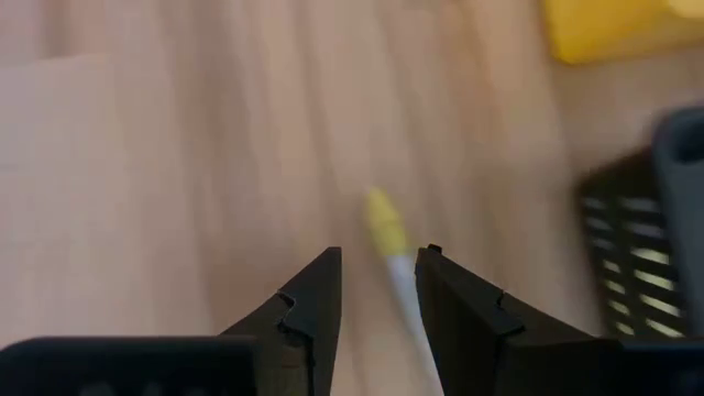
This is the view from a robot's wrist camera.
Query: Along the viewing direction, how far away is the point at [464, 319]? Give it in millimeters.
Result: Depth: 73 mm.
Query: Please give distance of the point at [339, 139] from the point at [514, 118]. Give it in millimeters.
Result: It's about 68 mm.
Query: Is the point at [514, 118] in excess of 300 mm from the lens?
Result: no
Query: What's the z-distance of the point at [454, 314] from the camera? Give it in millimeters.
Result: 78 mm.
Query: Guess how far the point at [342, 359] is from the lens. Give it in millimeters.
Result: Estimated at 130 mm.
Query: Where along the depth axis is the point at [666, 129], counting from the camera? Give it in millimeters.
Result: I'd estimate 83 mm.
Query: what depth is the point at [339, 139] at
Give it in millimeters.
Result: Its depth is about 134 mm.
